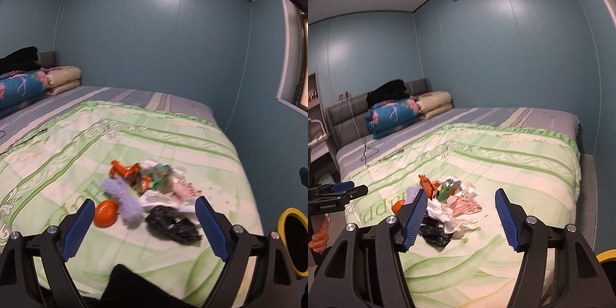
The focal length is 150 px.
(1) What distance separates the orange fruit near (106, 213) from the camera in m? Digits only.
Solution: 0.265
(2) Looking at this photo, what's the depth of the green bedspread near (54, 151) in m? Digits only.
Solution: 0.444
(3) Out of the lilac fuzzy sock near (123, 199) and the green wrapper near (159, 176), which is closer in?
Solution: lilac fuzzy sock
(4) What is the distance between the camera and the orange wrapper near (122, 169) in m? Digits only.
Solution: 0.367
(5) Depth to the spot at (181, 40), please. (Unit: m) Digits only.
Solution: 1.265
